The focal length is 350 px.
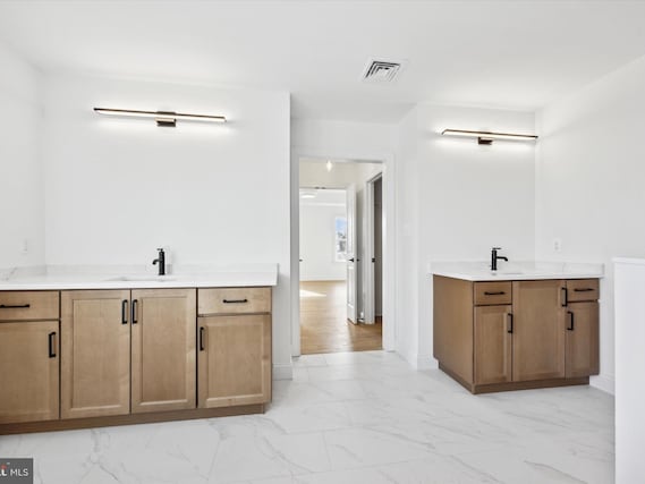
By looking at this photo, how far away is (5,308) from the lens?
1953 millimetres

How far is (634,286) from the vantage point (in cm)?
140

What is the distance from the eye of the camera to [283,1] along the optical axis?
185cm

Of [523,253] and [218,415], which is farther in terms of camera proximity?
[523,253]

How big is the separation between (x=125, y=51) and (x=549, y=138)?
11.5 feet

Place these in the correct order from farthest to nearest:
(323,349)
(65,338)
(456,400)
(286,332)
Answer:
(323,349)
(286,332)
(456,400)
(65,338)

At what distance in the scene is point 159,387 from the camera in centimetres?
212

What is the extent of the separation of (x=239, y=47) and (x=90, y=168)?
1453mm

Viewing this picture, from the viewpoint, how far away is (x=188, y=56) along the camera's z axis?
2363 millimetres

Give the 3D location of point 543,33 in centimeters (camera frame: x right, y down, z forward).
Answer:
(135, -128, 216)

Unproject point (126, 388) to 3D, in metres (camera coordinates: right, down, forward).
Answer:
(-1.18, 0.88, 2.08)

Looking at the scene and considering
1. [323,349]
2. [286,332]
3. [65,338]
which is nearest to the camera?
[65,338]

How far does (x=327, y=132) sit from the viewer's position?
3550 mm

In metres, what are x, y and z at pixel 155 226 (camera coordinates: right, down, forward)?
(-1.30, -0.12, 2.70)

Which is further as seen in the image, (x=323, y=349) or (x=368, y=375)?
(x=323, y=349)

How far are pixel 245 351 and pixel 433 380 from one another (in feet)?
5.36

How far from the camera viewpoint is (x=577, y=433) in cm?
207

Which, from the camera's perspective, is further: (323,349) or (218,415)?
(323,349)

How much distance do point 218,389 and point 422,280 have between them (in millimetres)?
1938

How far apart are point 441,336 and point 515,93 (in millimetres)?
2183

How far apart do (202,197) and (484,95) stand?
2.56 metres

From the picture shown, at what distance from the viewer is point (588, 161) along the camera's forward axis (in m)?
2.85

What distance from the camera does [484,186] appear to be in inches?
129
